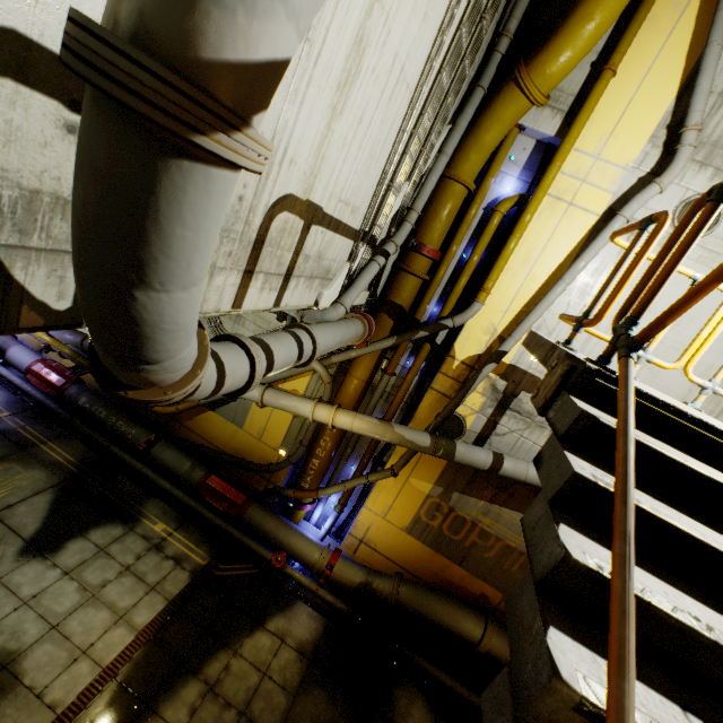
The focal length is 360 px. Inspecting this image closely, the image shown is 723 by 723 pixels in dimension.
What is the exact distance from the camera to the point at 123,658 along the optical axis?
667 centimetres

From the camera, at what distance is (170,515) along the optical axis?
9.67 m

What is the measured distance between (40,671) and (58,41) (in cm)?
896

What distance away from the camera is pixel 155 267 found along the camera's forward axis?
1366 mm

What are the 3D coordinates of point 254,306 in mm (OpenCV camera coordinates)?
(-1239, -636, 4195)

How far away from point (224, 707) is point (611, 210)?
12238mm

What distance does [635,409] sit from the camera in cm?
240

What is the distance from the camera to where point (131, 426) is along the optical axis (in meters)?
10.9

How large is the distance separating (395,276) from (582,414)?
23.1ft

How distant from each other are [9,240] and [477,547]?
35.1ft

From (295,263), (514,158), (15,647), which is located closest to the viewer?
(295,263)

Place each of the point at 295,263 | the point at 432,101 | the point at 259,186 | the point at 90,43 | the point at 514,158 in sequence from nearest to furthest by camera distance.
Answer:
1. the point at 90,43
2. the point at 259,186
3. the point at 295,263
4. the point at 432,101
5. the point at 514,158

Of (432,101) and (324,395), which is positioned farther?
(324,395)

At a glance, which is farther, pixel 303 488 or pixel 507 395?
pixel 303 488

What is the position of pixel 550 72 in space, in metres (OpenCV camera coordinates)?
(3.44, -5.25, 6.57)

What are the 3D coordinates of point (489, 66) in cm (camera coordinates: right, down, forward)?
(255, -589, 720)

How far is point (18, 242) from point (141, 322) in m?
0.94

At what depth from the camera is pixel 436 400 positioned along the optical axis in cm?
920

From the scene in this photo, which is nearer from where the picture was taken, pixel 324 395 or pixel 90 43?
pixel 90 43

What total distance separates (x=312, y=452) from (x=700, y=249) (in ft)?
32.6

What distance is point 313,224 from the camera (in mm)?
4480

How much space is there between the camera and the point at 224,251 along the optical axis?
3250 millimetres

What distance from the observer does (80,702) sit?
595cm
